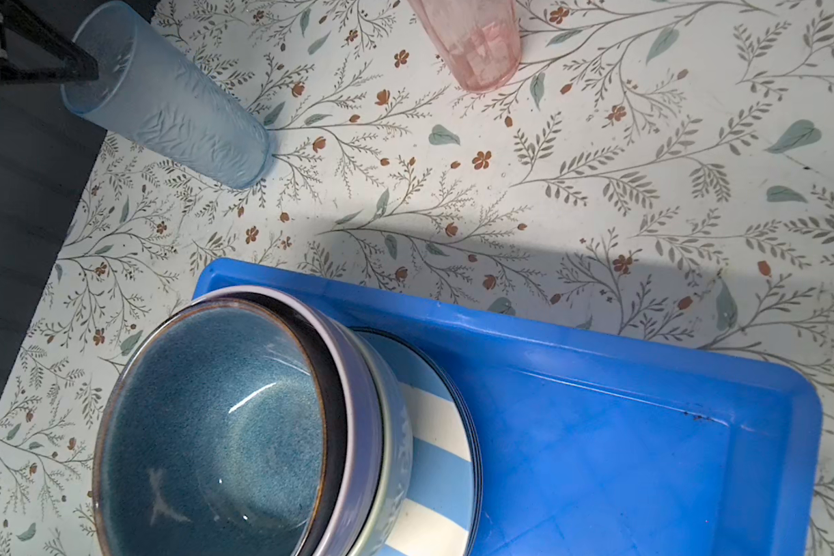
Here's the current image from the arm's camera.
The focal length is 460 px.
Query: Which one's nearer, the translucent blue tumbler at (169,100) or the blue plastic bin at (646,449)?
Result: Between the translucent blue tumbler at (169,100) and the blue plastic bin at (646,449), the lens is nearest to the blue plastic bin.
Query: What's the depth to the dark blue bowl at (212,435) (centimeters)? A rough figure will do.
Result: The distance from the camera to the dark blue bowl at (212,435) is 28 centimeters.
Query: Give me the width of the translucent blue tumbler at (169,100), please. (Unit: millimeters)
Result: The width across the translucent blue tumbler at (169,100) works out to 78 millimeters.
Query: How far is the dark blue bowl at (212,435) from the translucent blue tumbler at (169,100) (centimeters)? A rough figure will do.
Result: The straight-line distance between the dark blue bowl at (212,435) and the translucent blue tumbler at (169,100) is 26 centimeters.
